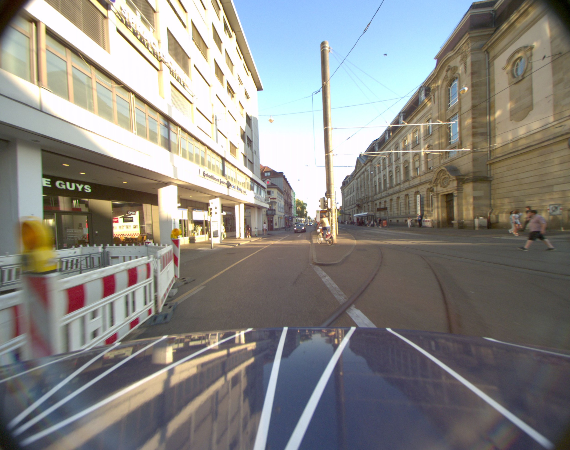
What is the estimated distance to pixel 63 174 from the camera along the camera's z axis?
8.37 m

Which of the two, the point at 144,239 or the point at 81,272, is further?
the point at 144,239

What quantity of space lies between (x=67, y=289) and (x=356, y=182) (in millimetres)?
70129

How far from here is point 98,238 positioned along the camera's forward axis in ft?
35.5

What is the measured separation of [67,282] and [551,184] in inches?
1071

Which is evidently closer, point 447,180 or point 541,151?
point 541,151

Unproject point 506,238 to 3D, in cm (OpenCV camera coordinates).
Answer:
(1273, 67, 1153)

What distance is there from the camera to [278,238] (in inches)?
868

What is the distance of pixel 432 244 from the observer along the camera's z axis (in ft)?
38.0

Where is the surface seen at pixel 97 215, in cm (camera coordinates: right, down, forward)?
(-1022, -62, 1086)

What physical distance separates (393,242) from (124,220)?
19535 mm

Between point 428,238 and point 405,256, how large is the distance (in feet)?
25.0

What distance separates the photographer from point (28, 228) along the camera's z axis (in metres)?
5.66

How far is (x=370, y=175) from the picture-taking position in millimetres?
52175

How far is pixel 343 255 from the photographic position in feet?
29.2

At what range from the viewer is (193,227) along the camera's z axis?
2427 centimetres

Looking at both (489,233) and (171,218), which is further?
(489,233)

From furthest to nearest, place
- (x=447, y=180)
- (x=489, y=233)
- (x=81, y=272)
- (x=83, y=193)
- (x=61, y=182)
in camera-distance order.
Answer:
(x=447, y=180)
(x=489, y=233)
(x=83, y=193)
(x=61, y=182)
(x=81, y=272)

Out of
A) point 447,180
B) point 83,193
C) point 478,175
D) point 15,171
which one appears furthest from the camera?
point 447,180

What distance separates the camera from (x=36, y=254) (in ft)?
19.1

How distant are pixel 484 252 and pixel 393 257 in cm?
374

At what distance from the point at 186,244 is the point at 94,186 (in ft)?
28.1

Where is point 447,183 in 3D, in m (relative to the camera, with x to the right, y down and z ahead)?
(17.70, -4.77, 21.97)
